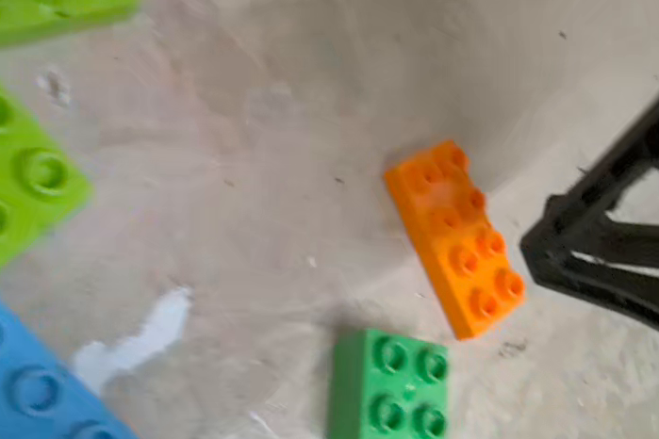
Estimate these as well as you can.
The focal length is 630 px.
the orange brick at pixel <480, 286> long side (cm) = 6.3
